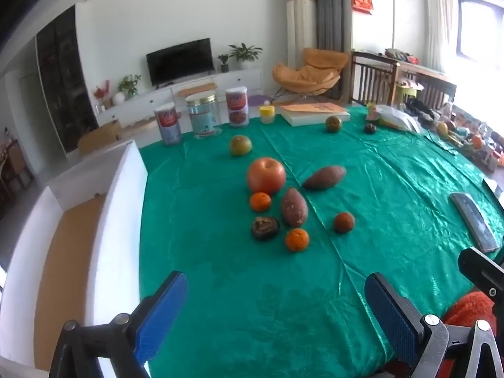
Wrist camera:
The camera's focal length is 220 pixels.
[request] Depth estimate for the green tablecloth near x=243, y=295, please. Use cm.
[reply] The green tablecloth near x=243, y=295 sits about 25.5 cm away.
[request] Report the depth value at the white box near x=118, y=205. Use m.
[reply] I'd estimate 0.265 m.
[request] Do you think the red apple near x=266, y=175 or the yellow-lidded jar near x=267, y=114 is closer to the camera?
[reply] The red apple is closer.
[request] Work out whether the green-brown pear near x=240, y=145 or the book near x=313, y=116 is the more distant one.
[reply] That's the book.
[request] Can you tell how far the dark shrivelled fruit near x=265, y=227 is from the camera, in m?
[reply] 0.305 m.
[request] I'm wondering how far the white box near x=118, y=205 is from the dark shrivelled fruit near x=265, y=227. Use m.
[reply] My estimate is 0.231 m.
